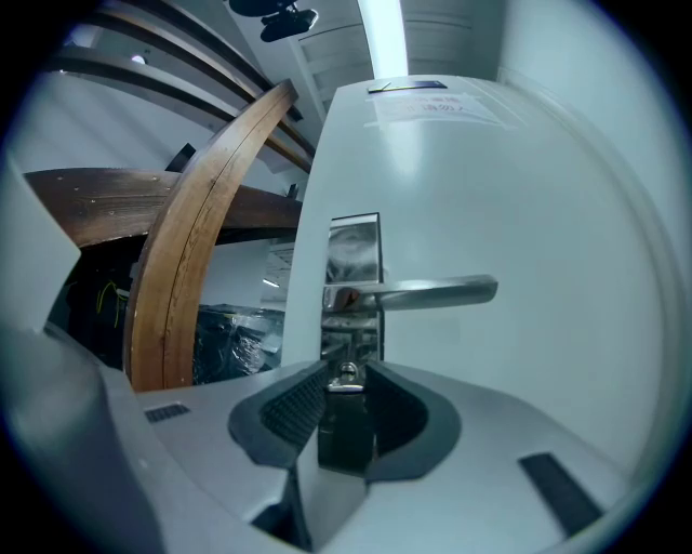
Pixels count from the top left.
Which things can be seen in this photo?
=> A pale door with a metal handle, a paper sign, wooden beams, a ceiling light, dark plastic-looking material and a gripper.
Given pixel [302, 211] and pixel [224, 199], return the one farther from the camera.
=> pixel [224, 199]
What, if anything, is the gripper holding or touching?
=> The gripper's jaws appear to be around a small metal piece below the handle on the door.
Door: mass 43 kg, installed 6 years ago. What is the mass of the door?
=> 43 kg
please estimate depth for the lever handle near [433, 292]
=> 11.0 centimeters
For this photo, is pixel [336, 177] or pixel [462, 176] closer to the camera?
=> pixel [462, 176]
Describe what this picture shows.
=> A fisheye view shows a gripper in front of a pale door with a shiny metal handle, with curved-looking wooden beams and a cluttered area to the left.
